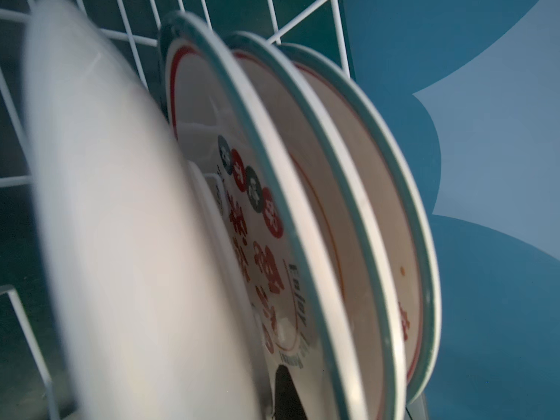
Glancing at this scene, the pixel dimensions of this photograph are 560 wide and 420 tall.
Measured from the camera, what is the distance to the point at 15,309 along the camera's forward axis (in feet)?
0.411

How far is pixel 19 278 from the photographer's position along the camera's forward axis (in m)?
0.129

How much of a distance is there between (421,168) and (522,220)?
0.170 metres

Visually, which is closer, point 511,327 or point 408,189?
point 408,189

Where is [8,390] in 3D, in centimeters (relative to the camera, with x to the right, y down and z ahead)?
(-15.3, 9.4, 11.8)

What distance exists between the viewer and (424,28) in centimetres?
46.5

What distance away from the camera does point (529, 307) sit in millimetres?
470

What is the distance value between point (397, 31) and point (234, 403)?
0.581 metres

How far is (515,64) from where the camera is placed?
416 mm

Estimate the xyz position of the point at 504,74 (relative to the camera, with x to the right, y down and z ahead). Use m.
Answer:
(0.328, -0.184, 0.424)

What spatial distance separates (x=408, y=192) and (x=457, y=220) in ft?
1.697

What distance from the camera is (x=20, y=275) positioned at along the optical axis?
0.424 ft

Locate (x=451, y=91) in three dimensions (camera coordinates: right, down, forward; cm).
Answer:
(28.1, -17.9, 46.3)

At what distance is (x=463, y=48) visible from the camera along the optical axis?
443mm

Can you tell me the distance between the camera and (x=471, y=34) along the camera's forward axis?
435mm

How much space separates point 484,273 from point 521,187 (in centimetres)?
15.7

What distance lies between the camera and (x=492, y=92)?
1.430 ft

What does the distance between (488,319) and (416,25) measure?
52.0 centimetres

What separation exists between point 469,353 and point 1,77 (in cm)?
78.1

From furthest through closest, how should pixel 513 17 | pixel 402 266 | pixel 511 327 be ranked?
pixel 511 327, pixel 513 17, pixel 402 266

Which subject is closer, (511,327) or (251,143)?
(251,143)

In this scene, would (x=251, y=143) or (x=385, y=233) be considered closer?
(x=251, y=143)

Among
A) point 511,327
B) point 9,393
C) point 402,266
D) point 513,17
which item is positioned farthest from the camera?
point 511,327
